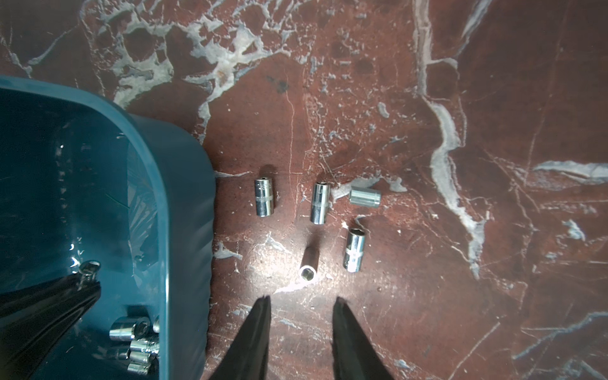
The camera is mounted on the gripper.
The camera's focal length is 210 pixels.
[request] Is it point (x=341, y=366) or the box wall at (x=184, y=231) that's farther from the camera?
[1] the box wall at (x=184, y=231)
[2] point (x=341, y=366)
[reply] 1
[request] What's the camera's distance to the held socket at (x=88, y=268)?
[1] 33.2 centimetres
[2] 16.3 centimetres
[reply] 2
[request] camera to point (x=526, y=95) distance pls
[1] 6.0 centimetres
[2] 3.0 centimetres
[3] 1.5 centimetres
[4] 12.2 centimetres
[reply] 4
[request] So how far away from us is point (x=326, y=265) in this picture?
[1] 63.3 centimetres
[2] 40.2 centimetres
[3] 16.3 centimetres
[4] 25.6 centimetres
[reply] 3
